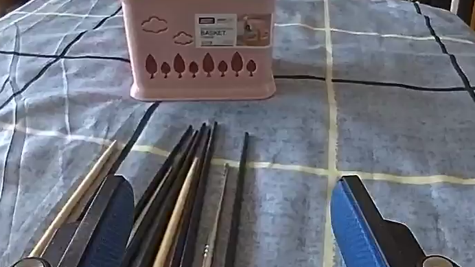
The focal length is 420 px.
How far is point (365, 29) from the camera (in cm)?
58.1
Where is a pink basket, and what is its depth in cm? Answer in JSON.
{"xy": [195, 3], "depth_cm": 37.6}
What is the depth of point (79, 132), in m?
0.364
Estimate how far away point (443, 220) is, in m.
0.260
